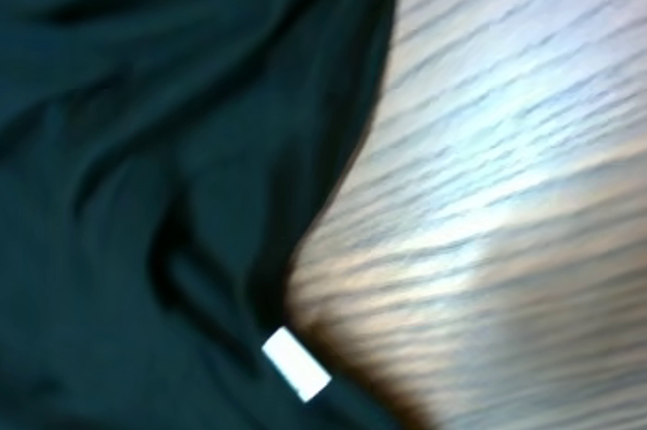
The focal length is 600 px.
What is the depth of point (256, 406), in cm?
24.9
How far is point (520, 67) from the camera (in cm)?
19.4
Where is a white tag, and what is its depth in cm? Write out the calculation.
Pixel: (299, 367)
Edges: (272, 336), (318, 390)
Span in pixels = √((318 - 272)² + (390 - 336)²) = 71 px
True span ≈ 2.8 cm
Depth = focal length × true span / span in pixels = 600 × 2.8 / 71 = 23.7 cm
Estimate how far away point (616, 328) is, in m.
0.202
